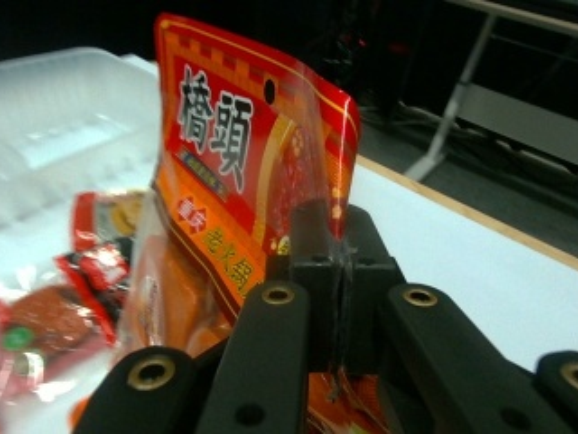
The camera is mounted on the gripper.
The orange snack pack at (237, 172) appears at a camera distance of 15.5 centimeters.
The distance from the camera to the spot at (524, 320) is 36.6 centimeters.
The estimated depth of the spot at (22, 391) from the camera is 25.4 centimeters.
